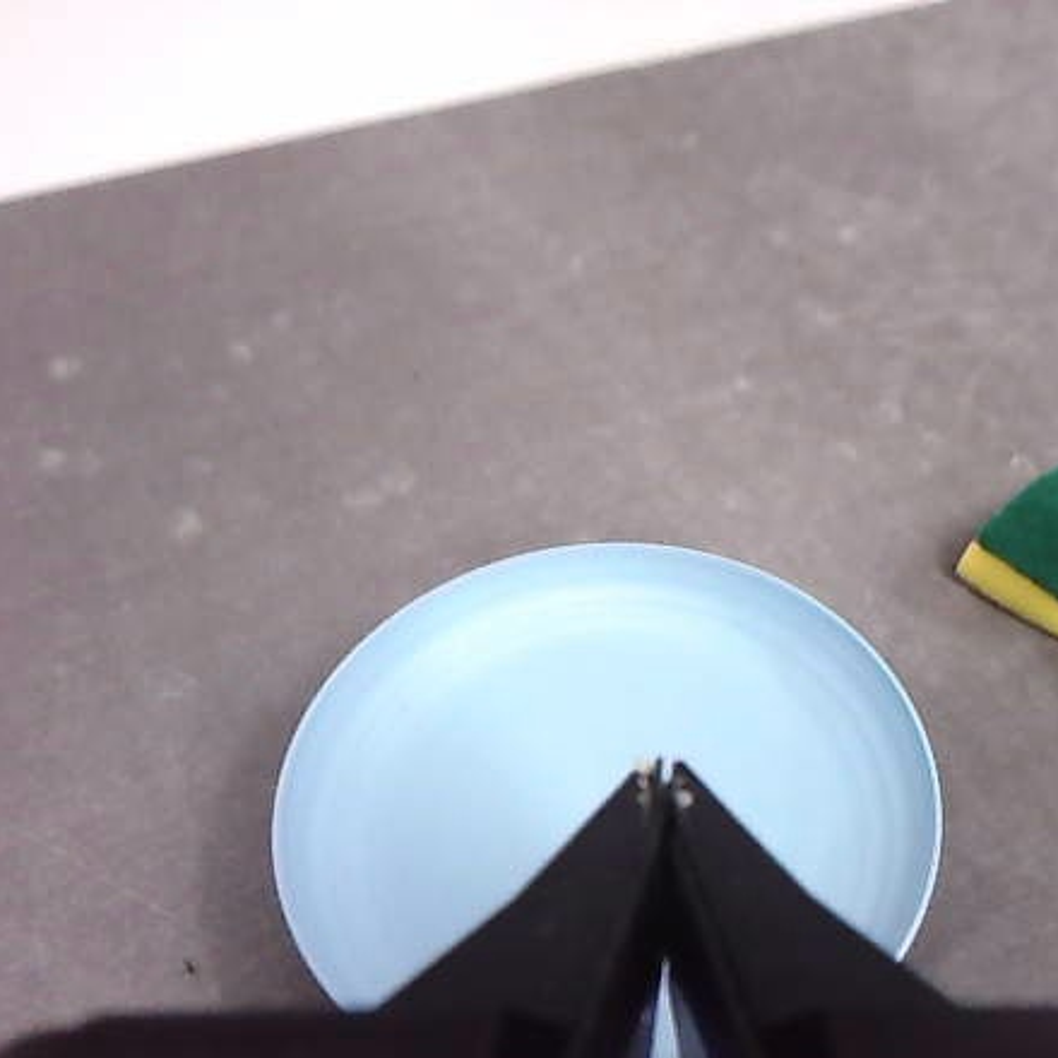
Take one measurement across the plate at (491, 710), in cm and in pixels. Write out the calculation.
Physical size: about 20.3 cm
Edges: (276, 796), (922, 732)
Size in pixels = sqrt((922 - 276)^2 + (796 - 732)^2) = 649 px
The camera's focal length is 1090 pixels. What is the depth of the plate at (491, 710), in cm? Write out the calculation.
Distance from the camera = focal length * physical size / size in pixels = 1090 * 20.3 / 649 = 34.1 cm
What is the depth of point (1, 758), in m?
0.366
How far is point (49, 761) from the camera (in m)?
0.366
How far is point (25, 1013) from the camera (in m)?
0.305
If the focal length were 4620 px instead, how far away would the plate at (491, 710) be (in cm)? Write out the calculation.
Distance from the camera = focal length * physical size / size in pixels = 4620 * 20.3 / 649 = 144.5 cm
